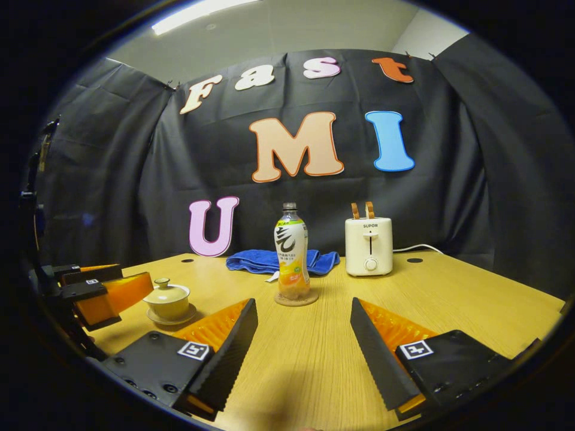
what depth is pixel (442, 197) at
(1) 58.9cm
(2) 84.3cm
1
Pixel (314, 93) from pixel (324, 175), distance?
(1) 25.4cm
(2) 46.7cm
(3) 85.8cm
2
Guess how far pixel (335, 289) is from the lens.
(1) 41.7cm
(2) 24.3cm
1
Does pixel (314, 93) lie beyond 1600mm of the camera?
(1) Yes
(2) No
2
